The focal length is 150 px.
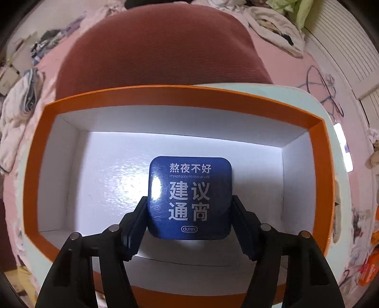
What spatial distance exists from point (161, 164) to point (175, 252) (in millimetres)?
83

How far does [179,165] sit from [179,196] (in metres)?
0.022

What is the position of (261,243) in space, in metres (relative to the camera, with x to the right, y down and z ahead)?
(0.038, 0.043, 0.061)

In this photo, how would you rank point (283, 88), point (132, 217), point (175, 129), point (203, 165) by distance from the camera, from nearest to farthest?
point (132, 217) → point (203, 165) → point (175, 129) → point (283, 88)

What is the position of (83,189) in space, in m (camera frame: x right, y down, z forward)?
(-0.115, 0.031, 0.127)

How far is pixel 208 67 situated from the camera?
0.479 feet

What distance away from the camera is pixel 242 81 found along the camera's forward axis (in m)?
0.159

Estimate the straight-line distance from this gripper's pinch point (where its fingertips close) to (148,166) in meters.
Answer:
0.048

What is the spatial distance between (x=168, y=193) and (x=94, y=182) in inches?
3.46

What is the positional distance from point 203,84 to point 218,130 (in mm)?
68

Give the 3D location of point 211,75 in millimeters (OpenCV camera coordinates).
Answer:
(26, -101, 150)

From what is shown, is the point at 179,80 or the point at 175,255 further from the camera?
the point at 179,80

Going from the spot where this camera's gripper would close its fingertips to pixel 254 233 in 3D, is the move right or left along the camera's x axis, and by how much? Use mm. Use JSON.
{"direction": "right", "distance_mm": 36}

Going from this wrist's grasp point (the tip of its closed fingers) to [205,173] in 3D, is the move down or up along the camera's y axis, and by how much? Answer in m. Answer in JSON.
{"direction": "up", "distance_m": 0.026}

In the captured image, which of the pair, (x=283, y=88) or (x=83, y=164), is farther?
(x=283, y=88)

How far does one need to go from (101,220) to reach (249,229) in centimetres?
13.5

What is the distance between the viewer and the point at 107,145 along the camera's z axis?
0.449 feet

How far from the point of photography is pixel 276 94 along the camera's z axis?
5.89 inches

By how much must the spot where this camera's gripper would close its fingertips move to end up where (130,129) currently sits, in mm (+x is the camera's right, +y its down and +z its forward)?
(-58, -66, 3)

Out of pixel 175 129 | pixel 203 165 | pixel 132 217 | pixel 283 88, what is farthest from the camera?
pixel 283 88

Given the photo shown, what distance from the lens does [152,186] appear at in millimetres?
105

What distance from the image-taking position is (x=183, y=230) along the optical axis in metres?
0.098

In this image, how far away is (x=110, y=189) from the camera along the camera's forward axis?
5.00 inches

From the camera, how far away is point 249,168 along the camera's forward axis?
13.0cm

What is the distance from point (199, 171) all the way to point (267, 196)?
0.076 metres

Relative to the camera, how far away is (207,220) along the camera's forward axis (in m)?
0.099

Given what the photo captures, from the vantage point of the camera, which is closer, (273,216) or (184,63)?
(273,216)
